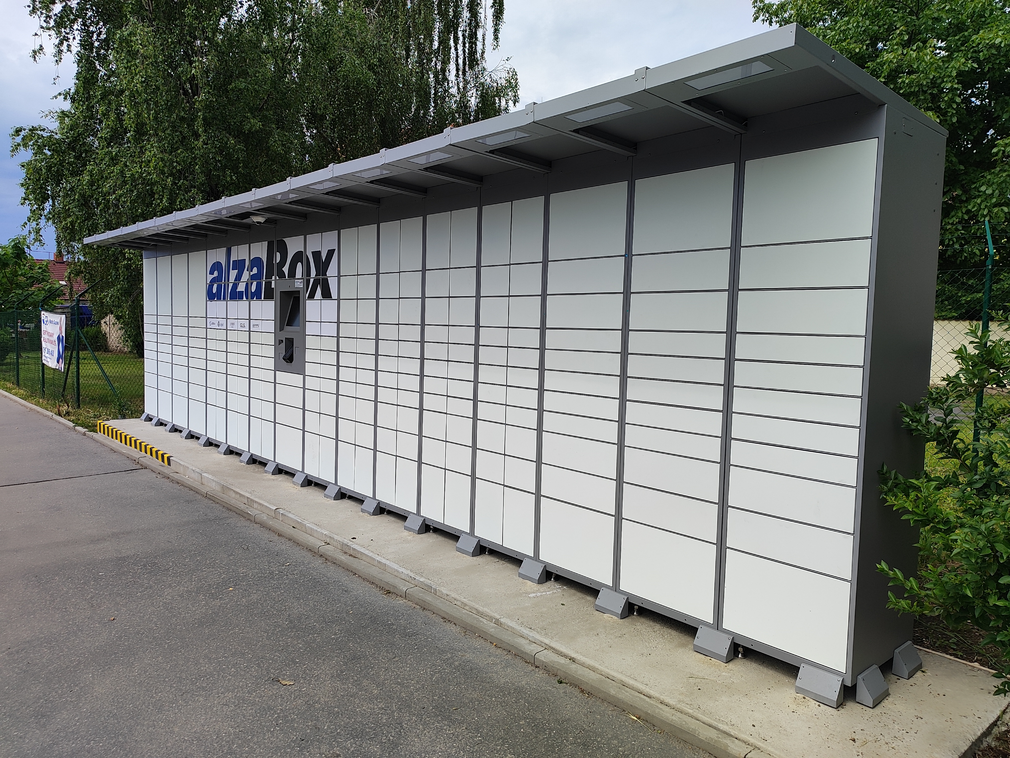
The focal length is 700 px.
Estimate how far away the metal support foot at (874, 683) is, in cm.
277.2
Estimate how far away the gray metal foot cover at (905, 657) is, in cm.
299.7
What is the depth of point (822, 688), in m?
2.729
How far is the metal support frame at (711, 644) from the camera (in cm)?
310.6
